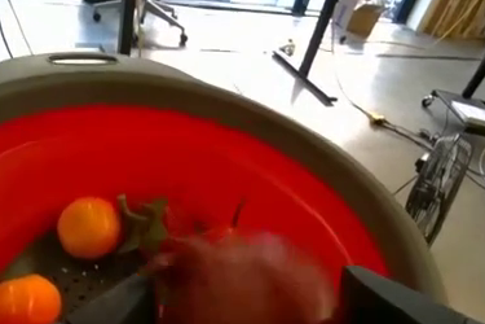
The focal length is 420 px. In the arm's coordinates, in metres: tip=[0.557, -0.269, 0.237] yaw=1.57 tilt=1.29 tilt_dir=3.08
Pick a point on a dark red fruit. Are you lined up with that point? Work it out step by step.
Dark red fruit: at (250, 312)
Where the gripper would land, going straight down: (258, 280)
Offset right in the picture ≈ -0.006 m
Offset up in the picture ≈ -0.019 m
Picture right, in the arm's axes = (cos(yaw), sin(yaw)) = (cos(1.57), sin(1.57)) = (0.001, 1.000)
Picture up, in the arm's axes = (-sin(yaw), cos(yaw)) = (-1.000, 0.001)
Move = offset right * picture right + offset up * picture up = -0.006 * (0.001, 1.000) + (-0.019) * (-1.000, 0.001) = (0.019, -0.006) m
Target = tip + move = (0.557, -0.269) + (0.019, -0.006) = (0.576, -0.275) m
Length of the move = sqrt(0.019^2 + (-0.006)^2) = 0.01992 m
Lined up (within 0.02 m)? 0.01992 < 0.02, so yes
